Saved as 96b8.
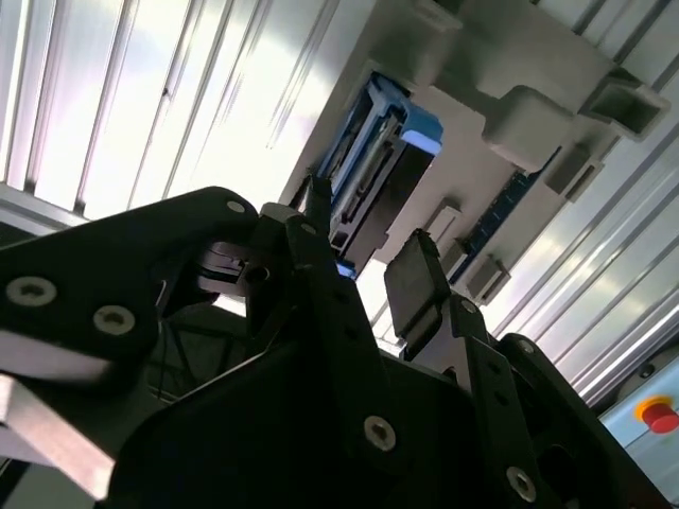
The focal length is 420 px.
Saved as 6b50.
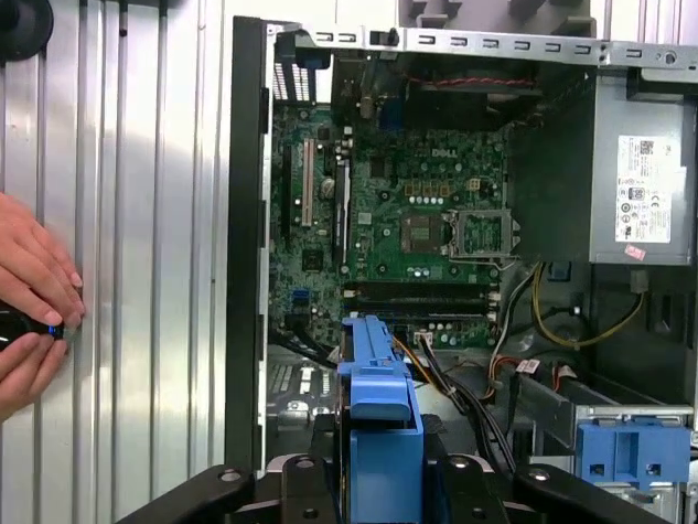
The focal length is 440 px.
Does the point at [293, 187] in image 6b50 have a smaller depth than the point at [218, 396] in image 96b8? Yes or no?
No.
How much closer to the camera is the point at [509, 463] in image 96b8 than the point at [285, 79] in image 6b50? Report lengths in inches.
12.3 in.
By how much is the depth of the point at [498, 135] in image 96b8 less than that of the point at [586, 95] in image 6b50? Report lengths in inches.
5.7 in.
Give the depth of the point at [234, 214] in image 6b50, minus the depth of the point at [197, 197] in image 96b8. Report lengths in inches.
7.2 in.
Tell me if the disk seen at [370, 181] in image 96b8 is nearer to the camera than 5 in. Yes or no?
No.
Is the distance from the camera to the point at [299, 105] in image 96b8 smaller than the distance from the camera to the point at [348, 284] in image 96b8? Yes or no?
No.
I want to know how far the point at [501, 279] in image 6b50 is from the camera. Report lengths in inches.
18.5 in.
